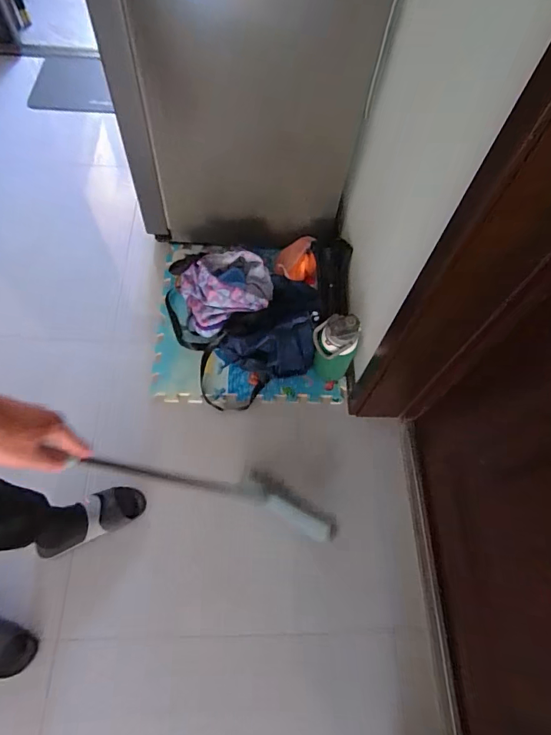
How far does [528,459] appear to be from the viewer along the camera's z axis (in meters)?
1.034

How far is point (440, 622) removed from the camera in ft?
3.388

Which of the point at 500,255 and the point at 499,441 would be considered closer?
the point at 500,255

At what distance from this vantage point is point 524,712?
834mm

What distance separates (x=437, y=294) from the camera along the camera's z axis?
2.761 ft

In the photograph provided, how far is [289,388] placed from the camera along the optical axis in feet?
4.219

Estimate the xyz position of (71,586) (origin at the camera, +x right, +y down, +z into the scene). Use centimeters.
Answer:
(-49.0, 52.6, 102.3)

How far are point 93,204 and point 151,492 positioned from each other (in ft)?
4.534

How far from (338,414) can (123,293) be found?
0.848 meters

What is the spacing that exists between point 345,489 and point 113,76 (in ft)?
4.240

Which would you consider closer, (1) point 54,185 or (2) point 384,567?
(2) point 384,567

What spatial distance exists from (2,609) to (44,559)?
12.5 centimetres

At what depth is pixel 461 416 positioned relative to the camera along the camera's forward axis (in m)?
1.124

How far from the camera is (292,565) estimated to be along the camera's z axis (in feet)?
3.682

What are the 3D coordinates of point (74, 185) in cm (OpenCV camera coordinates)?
(-89.0, -80.6, 188.6)

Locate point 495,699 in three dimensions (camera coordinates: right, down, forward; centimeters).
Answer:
(45.2, 68.4, 87.7)

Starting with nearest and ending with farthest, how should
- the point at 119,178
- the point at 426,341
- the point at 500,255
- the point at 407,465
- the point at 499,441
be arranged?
the point at 500,255
the point at 426,341
the point at 499,441
the point at 407,465
the point at 119,178

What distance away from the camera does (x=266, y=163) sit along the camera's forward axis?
1.431 meters

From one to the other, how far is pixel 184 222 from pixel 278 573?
3.845 feet

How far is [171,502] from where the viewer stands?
1126mm

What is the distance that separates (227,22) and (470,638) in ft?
5.622

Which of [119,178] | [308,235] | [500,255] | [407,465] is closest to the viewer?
[500,255]
